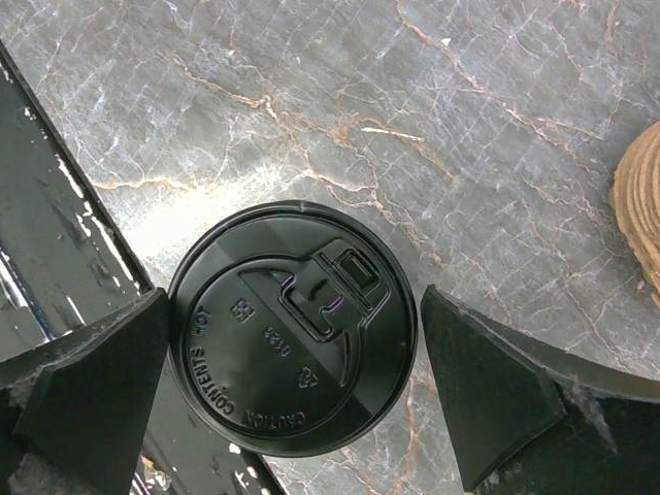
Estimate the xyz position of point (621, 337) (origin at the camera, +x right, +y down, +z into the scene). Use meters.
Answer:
(0.157, 0.049, 0.250)

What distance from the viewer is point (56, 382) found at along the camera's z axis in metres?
0.08

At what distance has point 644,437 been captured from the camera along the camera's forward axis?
57 mm

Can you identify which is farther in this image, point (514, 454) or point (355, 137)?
point (355, 137)

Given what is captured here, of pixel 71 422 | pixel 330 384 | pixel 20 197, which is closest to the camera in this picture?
pixel 71 422

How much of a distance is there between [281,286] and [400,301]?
0.127 ft

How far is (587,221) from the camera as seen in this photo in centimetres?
25.0

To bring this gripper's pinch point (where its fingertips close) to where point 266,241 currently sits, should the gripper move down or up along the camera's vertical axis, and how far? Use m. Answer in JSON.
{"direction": "up", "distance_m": 0.019}

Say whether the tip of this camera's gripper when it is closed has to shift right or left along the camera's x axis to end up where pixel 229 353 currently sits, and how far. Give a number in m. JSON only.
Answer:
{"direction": "left", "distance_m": 0.021}

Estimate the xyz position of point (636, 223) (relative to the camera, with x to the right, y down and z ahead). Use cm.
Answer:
(13.1, -1.0, 19.8)

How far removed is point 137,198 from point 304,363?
162 mm

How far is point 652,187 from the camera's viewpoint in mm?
183

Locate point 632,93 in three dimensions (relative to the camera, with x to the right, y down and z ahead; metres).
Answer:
(0.163, -0.083, 0.251)

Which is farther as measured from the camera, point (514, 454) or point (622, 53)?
point (622, 53)

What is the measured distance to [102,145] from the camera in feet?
0.82

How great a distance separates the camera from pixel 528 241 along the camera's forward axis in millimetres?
250

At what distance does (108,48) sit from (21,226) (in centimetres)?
11.6

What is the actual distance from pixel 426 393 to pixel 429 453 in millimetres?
33

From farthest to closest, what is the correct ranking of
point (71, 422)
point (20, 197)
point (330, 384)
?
point (20, 197), point (330, 384), point (71, 422)

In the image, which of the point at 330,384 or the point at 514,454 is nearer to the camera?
the point at 514,454

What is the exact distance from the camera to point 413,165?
0.822ft

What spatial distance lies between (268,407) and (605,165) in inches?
8.76

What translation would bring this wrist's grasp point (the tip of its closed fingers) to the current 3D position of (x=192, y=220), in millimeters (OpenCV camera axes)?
(-67, -33, 101)

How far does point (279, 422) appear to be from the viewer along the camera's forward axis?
143 mm

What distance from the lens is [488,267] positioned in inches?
9.85

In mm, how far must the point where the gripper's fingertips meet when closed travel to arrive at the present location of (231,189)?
121

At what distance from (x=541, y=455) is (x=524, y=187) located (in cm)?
19.7
